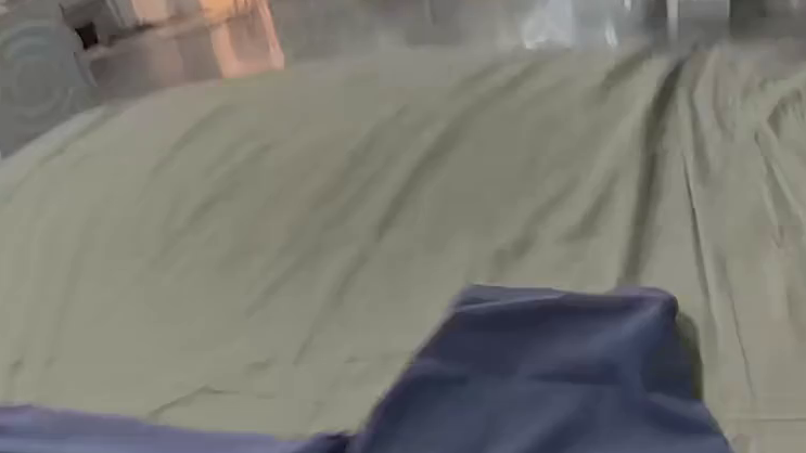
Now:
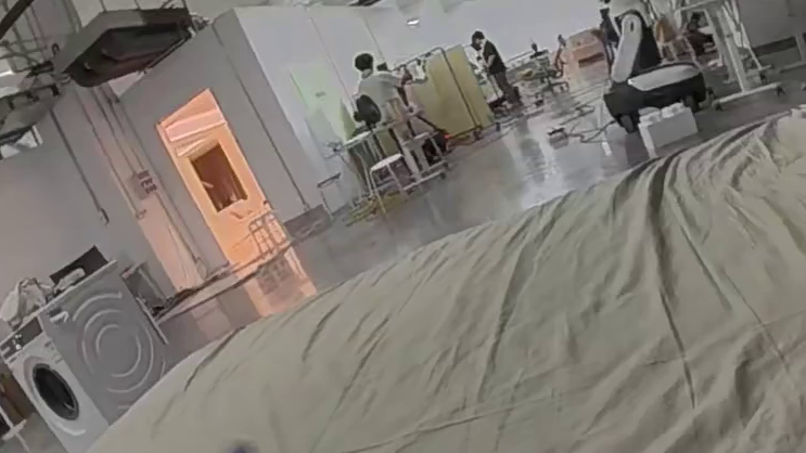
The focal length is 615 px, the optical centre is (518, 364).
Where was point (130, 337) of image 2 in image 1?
[51, 73]
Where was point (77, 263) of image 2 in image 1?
out of view
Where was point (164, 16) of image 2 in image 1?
out of view
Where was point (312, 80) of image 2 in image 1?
out of view
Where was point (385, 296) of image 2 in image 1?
[283, 112]
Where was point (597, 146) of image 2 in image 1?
out of view
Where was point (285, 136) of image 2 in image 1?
out of view
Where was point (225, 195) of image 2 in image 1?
out of view
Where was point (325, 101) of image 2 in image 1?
out of view
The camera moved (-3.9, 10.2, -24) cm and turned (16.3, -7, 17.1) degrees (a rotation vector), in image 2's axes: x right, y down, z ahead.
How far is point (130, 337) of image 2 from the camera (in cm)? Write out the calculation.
Same point in image 1: (51, 73)
Lens distortion: too large to triangulate
Depth by eye ≈ 268.4 cm
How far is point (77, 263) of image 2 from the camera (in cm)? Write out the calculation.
Same point in image 1: out of view, so can't triangulate
Depth by eye ≈ 652.2 cm
